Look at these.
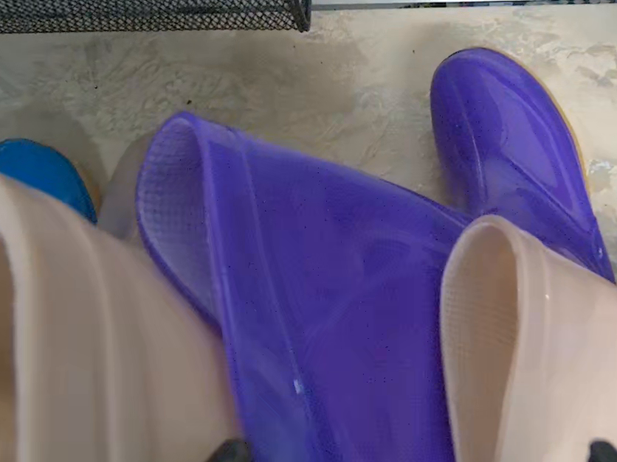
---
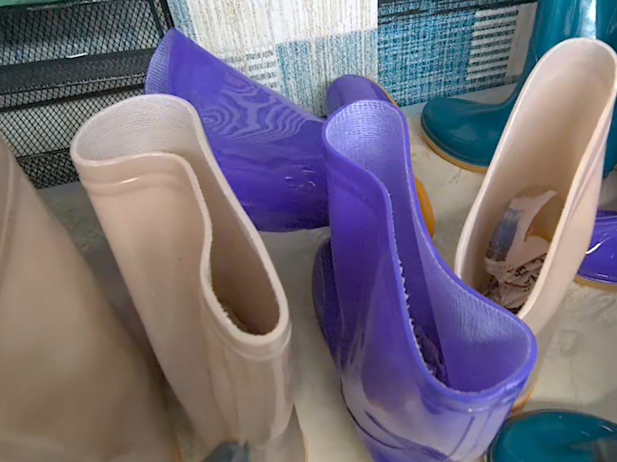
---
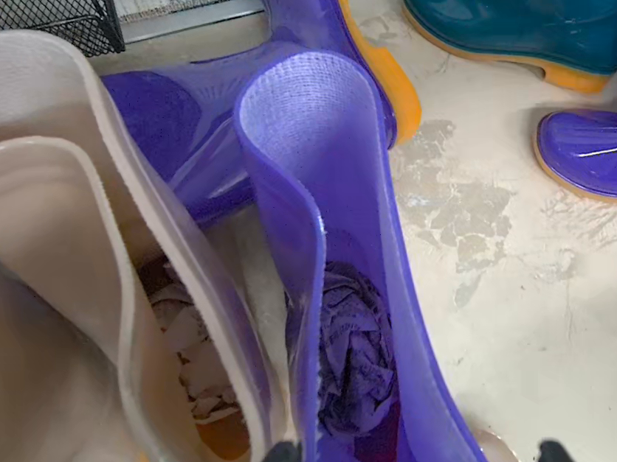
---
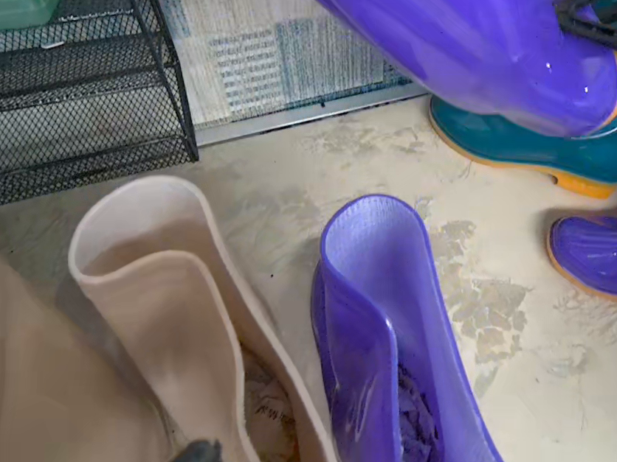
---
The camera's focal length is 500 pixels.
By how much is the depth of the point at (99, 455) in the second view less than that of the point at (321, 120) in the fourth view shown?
304 millimeters.
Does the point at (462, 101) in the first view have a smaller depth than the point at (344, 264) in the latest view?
No.
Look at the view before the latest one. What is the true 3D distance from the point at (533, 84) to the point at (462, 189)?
About 144 millimeters.
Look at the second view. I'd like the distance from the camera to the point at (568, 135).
About 266 millimeters.
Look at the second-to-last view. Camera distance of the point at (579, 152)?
About 406 millimeters.
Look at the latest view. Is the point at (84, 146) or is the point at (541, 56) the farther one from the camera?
The point at (84, 146).
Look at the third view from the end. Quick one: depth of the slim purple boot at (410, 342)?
About 183 millimeters.
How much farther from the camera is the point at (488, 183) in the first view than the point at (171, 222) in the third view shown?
118 millimeters.
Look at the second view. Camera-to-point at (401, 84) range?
About 670 millimeters.
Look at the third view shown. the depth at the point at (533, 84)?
About 472 millimeters.
